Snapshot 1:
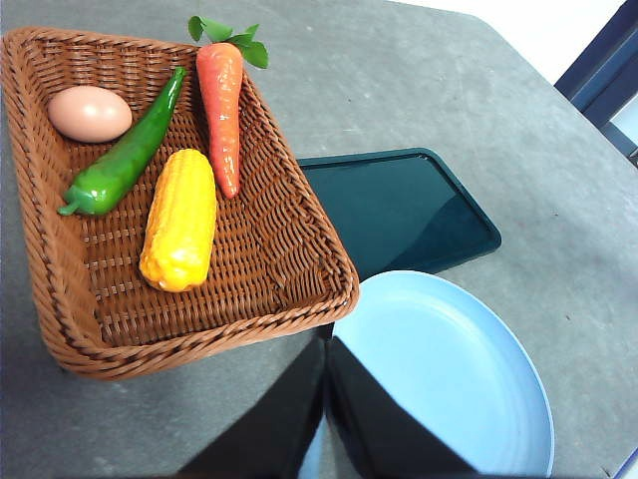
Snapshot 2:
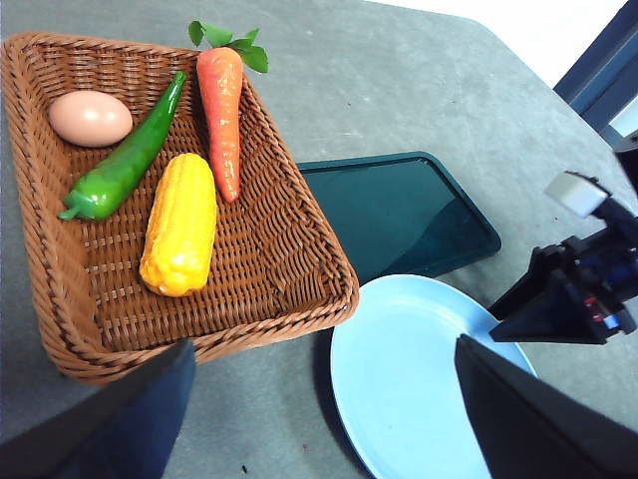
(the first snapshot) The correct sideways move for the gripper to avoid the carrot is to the right.
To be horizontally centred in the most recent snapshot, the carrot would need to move right.
